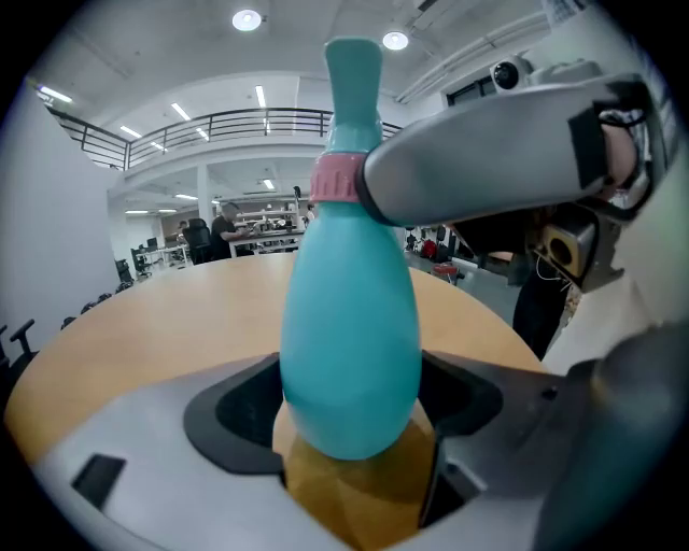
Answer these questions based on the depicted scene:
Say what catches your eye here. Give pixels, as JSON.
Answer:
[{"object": "teal spray bottle", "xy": [350, 323]}]

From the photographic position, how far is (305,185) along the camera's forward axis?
4.375 meters

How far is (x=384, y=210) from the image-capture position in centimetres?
5.3
